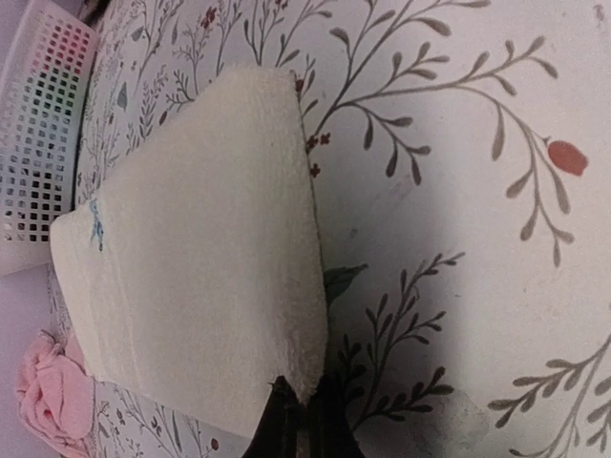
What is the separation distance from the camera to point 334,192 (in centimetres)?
9.7

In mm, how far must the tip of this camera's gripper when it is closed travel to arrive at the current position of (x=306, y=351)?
13

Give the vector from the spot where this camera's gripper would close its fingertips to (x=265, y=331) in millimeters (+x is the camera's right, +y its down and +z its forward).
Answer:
(-12, -18, 5)

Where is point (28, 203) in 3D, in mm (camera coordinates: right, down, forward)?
(-262, -20, 234)

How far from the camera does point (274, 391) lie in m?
0.081

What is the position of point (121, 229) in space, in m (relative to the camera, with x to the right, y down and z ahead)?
(-0.101, 0.003, 0.162)

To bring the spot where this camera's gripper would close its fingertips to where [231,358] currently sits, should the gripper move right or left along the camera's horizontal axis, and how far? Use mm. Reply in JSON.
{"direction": "left", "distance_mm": 26}

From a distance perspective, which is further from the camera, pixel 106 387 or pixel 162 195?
pixel 106 387

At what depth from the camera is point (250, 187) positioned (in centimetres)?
10.2

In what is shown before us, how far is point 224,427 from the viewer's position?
121mm

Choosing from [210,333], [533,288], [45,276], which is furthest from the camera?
[45,276]

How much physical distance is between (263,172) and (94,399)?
0.328m

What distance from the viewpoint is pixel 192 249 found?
4.72 inches

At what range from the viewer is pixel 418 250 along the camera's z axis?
0.080m

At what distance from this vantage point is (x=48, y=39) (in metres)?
0.235

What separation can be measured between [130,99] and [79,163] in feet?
0.466

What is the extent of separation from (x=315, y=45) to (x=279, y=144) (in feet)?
0.130

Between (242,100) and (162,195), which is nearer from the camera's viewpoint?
(242,100)

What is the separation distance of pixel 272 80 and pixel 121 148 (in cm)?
15.6

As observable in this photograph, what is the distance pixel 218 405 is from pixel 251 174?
94 mm

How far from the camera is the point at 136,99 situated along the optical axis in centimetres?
19.8

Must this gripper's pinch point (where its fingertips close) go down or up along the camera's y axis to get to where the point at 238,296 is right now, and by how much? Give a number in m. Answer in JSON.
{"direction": "up", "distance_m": 0.028}

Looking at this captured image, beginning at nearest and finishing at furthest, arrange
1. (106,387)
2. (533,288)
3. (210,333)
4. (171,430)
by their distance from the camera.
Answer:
1. (533,288)
2. (210,333)
3. (171,430)
4. (106,387)

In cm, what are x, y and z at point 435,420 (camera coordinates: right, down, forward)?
(3.6, 5.4, 7.3)

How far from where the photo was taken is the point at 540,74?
0.198 ft

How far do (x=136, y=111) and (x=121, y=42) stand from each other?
12.2 cm

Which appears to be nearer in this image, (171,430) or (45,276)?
(171,430)
